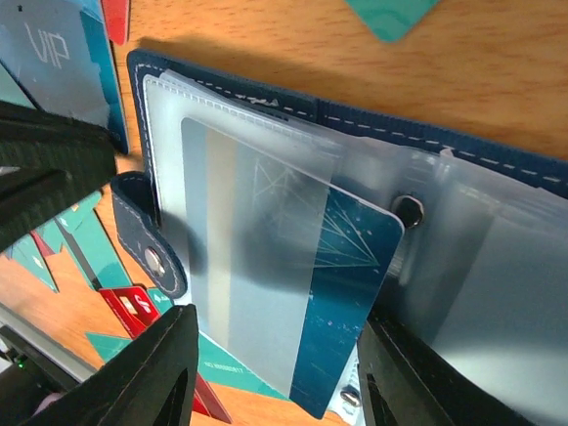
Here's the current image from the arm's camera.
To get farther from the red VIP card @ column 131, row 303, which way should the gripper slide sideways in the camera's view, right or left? right
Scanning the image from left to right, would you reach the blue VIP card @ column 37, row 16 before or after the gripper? before
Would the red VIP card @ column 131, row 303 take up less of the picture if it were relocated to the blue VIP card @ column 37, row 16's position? no
